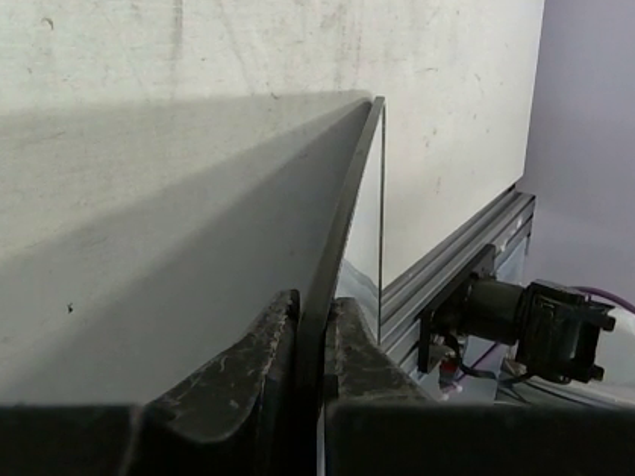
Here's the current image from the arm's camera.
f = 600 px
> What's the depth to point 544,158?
803 mm.
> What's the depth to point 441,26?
444 mm.
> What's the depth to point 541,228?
840 mm.
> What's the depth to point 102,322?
223 mm.
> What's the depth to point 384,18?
366 mm.
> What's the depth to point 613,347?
512 mm.
